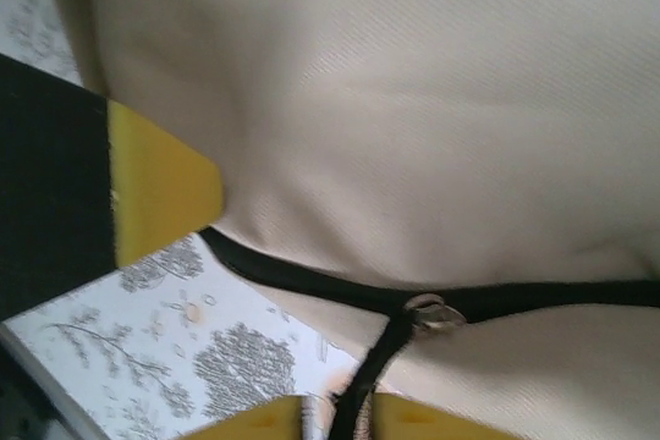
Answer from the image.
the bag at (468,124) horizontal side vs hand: Right
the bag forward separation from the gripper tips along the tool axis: 9cm
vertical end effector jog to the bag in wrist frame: Up 4cm
